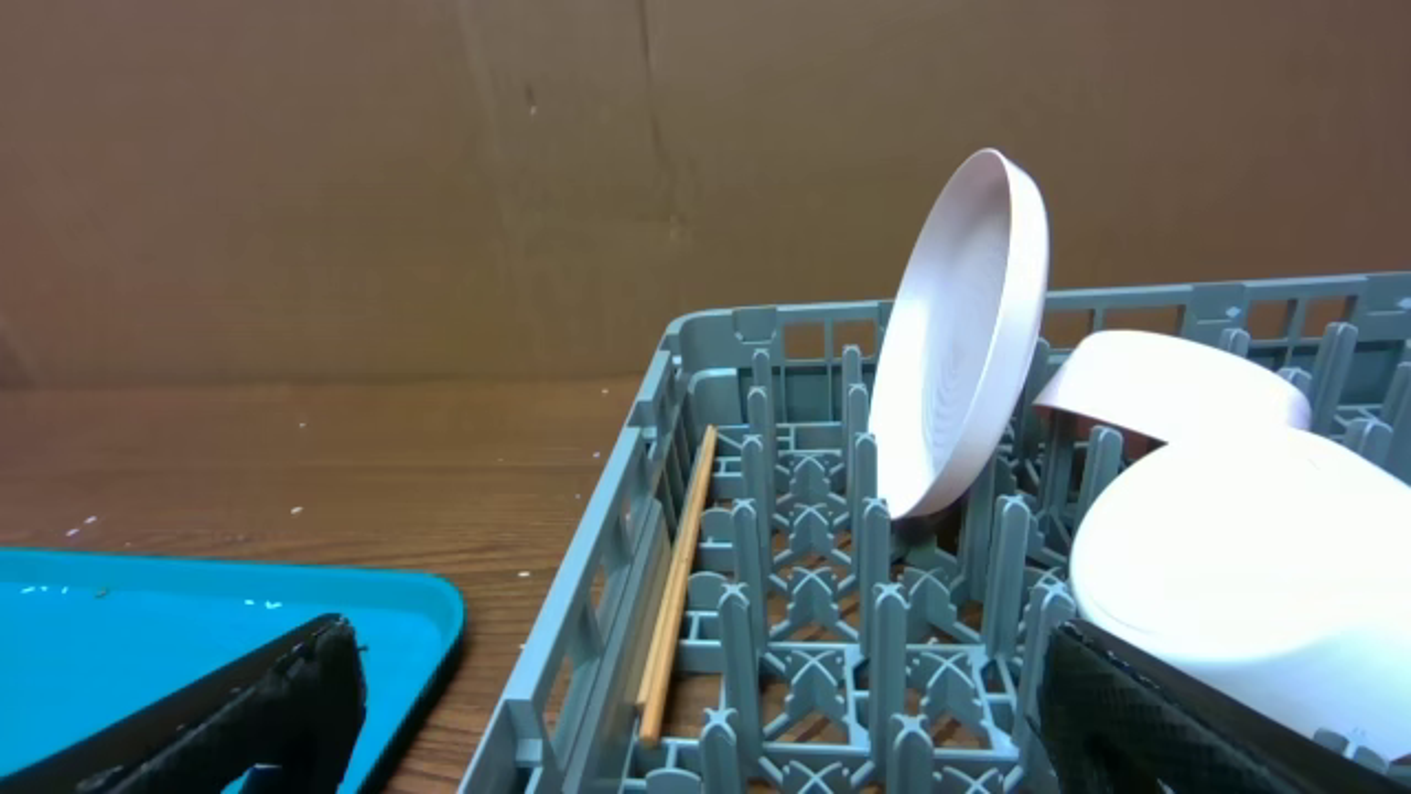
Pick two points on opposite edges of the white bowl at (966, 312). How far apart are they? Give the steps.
True size: about 15.5 cm
Edges: (910, 514), (1010, 165)
Apparent size = sqrt((1010 - 910)^2 + (514 - 165)^2) = 363 px
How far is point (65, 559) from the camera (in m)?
0.45
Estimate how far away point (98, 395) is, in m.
0.76
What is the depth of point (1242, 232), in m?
0.53
